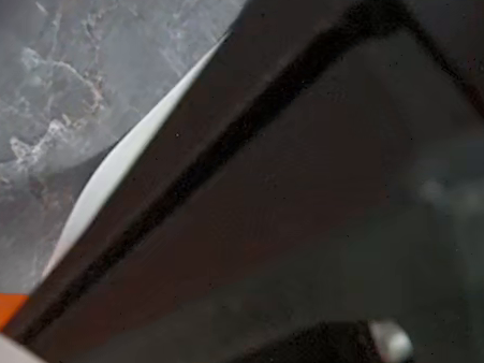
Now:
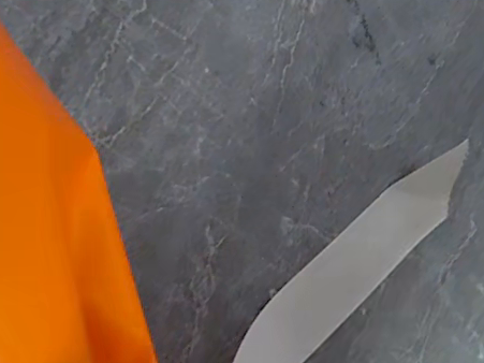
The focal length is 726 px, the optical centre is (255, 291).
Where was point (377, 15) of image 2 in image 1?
out of view
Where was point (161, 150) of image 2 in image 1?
out of view
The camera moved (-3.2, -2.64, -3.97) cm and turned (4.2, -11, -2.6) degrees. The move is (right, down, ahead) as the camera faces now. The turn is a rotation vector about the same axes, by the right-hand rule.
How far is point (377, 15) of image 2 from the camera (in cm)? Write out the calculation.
Match in image 1: out of view, so can't triangulate
Estimated depth ~ 29.2 cm
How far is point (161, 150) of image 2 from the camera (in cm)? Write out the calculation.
Match in image 1: out of view, so can't triangulate
Estimated depth ~ 23.5 cm
